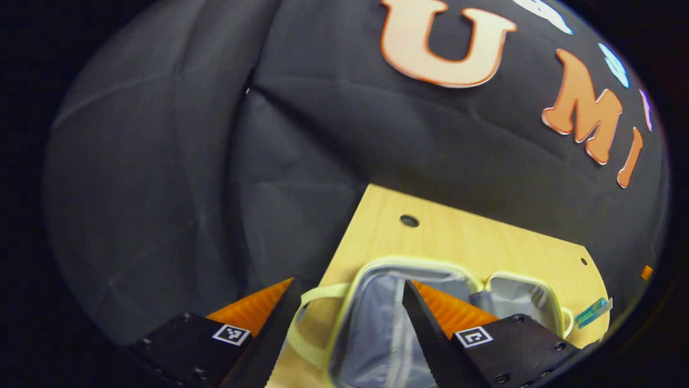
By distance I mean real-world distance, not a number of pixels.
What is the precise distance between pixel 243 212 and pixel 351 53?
2.049 ft

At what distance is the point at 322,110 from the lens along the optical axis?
52.7 centimetres

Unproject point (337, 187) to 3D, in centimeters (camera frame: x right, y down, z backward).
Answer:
(-2.3, -2.2, -65.8)

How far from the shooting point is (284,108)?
0.530m

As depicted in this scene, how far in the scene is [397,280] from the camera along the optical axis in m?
0.321

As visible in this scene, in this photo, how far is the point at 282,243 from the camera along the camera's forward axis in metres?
0.710

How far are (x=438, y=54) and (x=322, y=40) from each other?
0.289 metres

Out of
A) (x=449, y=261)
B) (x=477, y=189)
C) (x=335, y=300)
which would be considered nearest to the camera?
(x=335, y=300)

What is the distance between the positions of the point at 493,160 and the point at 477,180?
0.287 ft

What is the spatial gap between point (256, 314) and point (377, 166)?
0.565m

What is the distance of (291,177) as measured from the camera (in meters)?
0.627

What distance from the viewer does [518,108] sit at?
0.355 metres

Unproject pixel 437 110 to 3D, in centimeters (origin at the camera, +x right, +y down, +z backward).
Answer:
(23.1, -24.0, -45.1)

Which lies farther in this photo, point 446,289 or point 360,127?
point 360,127

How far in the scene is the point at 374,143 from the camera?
21.97 inches

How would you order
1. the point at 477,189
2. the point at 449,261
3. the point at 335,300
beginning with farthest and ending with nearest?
the point at 477,189 > the point at 449,261 > the point at 335,300

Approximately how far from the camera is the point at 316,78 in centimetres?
46.9

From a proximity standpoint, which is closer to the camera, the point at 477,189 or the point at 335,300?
the point at 335,300

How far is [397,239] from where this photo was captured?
46.8 cm

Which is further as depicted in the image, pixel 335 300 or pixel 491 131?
pixel 491 131

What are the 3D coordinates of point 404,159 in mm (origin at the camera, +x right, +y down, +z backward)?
(168, -111, -568)

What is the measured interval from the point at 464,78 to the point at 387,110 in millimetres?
225

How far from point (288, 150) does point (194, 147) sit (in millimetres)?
273
